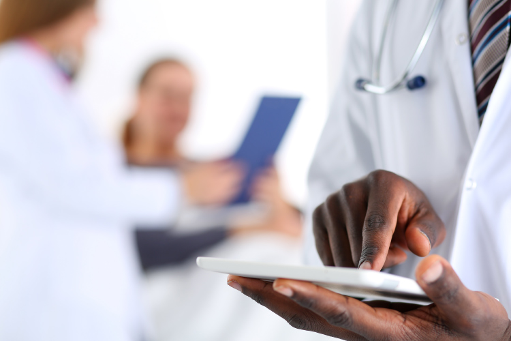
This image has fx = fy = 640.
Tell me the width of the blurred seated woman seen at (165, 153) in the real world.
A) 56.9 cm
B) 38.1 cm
B)
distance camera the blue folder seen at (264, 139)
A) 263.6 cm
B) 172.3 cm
B)
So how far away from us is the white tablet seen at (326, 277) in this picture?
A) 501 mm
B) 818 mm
A)
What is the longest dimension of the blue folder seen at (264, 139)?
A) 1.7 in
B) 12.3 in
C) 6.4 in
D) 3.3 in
B)
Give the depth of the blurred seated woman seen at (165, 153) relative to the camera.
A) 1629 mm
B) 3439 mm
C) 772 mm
A)
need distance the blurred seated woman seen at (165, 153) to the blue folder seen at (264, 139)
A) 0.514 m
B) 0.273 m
B)
